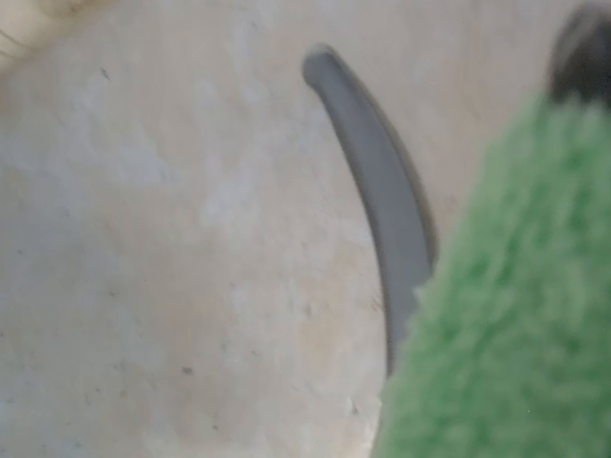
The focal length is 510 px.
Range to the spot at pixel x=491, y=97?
12.1 centimeters
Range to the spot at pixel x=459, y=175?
12.8 centimeters
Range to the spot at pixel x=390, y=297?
14.3 centimeters
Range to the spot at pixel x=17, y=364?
22.6 centimeters
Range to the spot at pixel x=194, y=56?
15.9 centimeters
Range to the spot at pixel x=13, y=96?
19.4 centimeters
